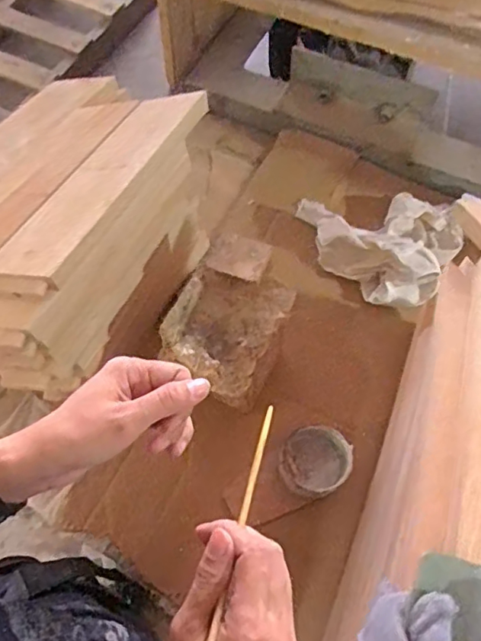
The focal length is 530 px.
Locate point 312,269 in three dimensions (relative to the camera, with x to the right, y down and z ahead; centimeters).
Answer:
(10.5, -7.5, 78.4)

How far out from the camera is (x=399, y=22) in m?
0.661

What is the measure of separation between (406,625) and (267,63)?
0.827m

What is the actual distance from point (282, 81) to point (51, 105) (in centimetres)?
45.2

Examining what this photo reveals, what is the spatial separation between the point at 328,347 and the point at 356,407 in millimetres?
89

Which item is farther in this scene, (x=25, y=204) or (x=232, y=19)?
(x=232, y=19)

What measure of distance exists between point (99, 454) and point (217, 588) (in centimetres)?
11.0

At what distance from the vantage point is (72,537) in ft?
2.159

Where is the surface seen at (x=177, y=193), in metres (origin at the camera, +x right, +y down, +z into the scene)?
(-0.075, -0.152, 0.635)

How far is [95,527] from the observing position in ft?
2.179

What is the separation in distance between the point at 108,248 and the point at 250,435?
0.309 meters

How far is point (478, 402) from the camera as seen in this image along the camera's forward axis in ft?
1.436

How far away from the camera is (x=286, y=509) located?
0.671m

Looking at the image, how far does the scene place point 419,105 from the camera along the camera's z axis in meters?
0.797

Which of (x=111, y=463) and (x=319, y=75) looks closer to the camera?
(x=111, y=463)

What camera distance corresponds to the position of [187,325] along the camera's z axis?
61.9 cm

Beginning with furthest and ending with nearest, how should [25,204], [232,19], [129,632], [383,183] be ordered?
[232,19] > [383,183] > [25,204] > [129,632]

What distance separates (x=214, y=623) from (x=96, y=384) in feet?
0.537

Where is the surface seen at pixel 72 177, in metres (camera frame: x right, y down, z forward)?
(-0.170, -0.144, 0.534)

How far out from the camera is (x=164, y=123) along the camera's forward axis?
1.820 feet

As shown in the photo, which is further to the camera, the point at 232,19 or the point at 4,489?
the point at 232,19

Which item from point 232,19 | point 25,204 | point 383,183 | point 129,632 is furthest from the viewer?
point 232,19

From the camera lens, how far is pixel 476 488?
40.8cm
